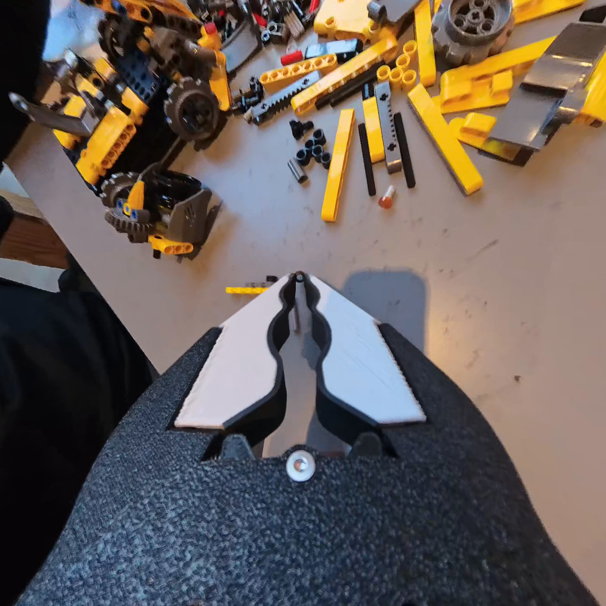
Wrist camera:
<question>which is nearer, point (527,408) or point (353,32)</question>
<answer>point (527,408)</answer>
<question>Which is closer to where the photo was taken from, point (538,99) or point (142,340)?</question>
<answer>point (538,99)</answer>
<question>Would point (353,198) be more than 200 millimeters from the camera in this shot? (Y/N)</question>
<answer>N.</answer>
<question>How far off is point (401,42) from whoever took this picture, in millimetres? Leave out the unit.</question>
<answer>158</answer>
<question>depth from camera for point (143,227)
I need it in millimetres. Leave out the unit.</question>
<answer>168</answer>
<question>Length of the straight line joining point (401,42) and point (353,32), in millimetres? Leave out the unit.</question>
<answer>31</answer>
